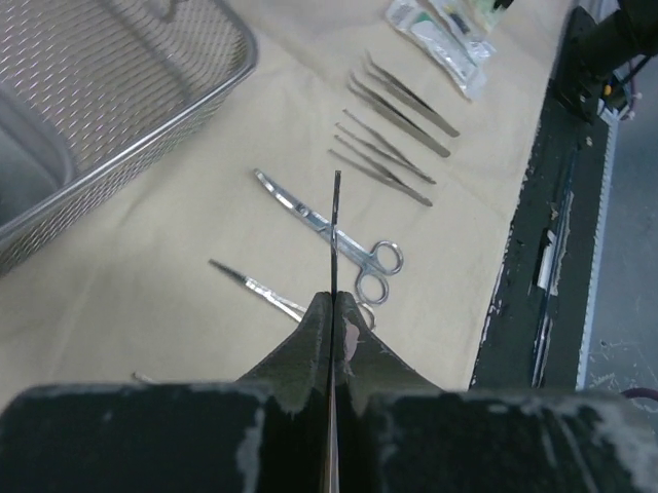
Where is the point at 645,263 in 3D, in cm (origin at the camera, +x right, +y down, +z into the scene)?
(37.6, 2.0, 51.4)

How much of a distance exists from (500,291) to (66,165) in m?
0.347

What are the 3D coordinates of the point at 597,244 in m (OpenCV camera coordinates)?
(0.297, -0.002, 0.480)

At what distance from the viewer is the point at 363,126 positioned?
37.7cm

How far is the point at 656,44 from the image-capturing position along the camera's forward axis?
49.2 cm

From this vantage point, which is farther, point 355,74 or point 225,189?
point 355,74

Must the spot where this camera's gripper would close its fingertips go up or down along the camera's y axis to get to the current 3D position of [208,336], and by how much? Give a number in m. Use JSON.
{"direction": "down", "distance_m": 0.036}

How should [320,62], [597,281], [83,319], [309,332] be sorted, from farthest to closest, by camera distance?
[597,281], [320,62], [83,319], [309,332]

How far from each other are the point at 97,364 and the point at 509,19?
0.561 m

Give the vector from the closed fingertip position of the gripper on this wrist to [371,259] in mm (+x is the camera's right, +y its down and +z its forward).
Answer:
(31, -9, 193)

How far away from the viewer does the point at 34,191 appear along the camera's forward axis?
0.250 meters

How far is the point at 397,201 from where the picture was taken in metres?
0.371

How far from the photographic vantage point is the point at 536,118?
494 millimetres

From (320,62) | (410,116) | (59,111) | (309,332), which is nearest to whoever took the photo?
(309,332)

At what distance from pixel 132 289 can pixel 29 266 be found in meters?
0.053

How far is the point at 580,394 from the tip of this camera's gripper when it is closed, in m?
0.118

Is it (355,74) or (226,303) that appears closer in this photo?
(226,303)

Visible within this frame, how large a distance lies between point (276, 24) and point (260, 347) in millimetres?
261

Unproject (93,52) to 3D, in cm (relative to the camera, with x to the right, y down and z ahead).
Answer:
(-15.4, -12.6, 29.2)

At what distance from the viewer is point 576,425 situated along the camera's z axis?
31mm

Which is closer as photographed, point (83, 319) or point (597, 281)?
point (83, 319)

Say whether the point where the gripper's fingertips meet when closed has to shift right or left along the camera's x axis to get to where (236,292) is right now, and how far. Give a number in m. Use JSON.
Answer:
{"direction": "left", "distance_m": 0.061}

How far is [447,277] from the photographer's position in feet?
1.220

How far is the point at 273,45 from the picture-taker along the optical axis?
35.9 cm

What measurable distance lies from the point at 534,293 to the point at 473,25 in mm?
298

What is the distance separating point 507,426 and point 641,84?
806 mm

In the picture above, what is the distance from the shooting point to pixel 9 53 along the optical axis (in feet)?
0.883
